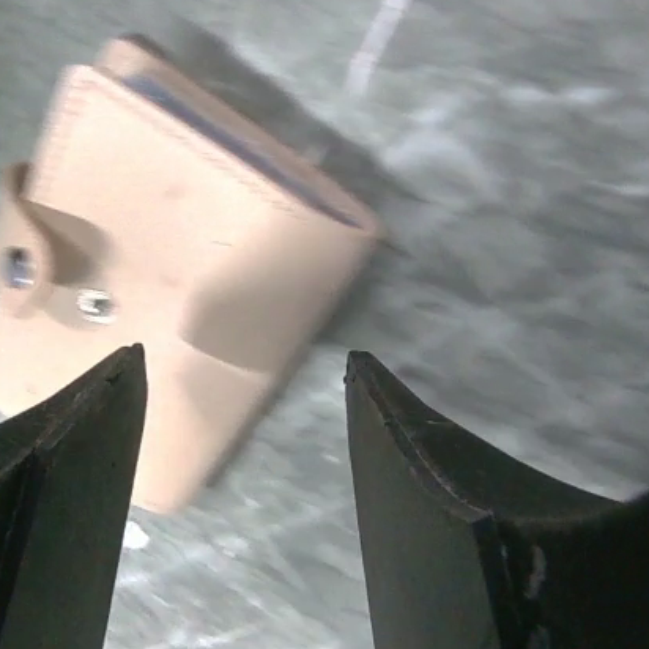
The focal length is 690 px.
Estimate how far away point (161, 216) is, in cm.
15.3
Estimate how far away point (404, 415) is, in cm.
10.2
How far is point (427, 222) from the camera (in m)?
0.151
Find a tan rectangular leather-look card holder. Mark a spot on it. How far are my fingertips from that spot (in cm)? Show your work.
Where the fingertips would meet: pixel (242, 362), depth ≈ 14.9 cm
Tan rectangular leather-look card holder: pixel (180, 243), depth ≈ 15.4 cm
Ahead = object depth − fingertip depth = 15.4 − 14.9 = 0.5 cm
Right of the fingertips ≈ -1.4 cm
Down from the fingertips ≈ -2.6 cm
Total distance = √(ahead² + right² + down²) = √(0.5² + (-1.4)² + (-2.6)²) = 3.0 cm
